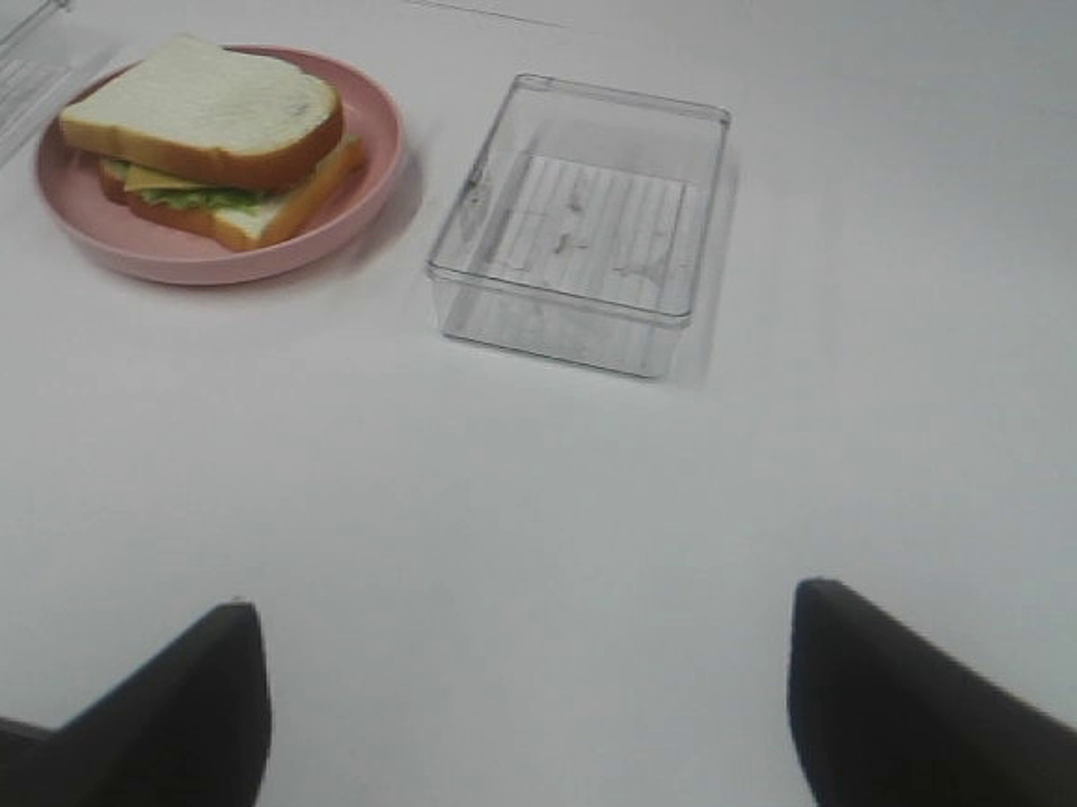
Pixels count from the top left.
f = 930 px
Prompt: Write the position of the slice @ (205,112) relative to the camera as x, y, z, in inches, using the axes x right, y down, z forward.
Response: (-6.5, -6.4, 19.8)

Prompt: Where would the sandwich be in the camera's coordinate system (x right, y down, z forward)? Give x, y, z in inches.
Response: (-6.0, -5.5, 19.1)

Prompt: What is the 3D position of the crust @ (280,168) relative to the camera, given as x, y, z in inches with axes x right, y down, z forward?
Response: (-4.9, -5.1, 19.4)

